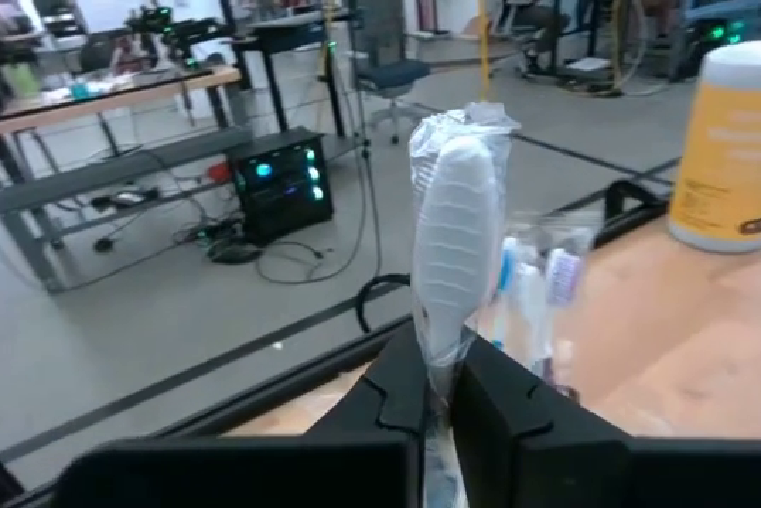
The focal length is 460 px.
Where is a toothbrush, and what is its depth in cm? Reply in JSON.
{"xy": [459, 228], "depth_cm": 8.0}
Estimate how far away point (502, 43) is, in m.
5.17
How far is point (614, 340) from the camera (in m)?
0.44
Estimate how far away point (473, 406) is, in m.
0.08
